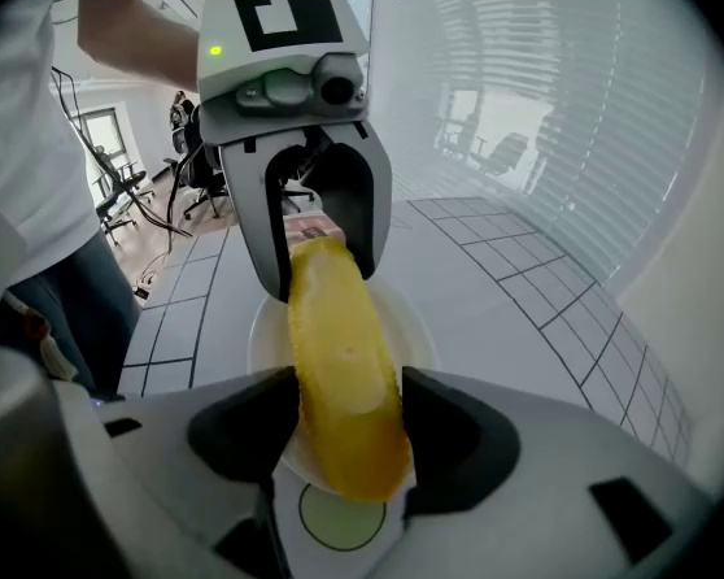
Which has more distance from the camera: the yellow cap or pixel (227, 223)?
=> I can't answer that: there isn't a yellow cap in the photo.
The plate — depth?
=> About 0.147 metres from the camera.
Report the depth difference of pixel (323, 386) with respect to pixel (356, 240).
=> -0.059 metres, approximately.
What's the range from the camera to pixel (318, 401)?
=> It's 0.076 metres away.
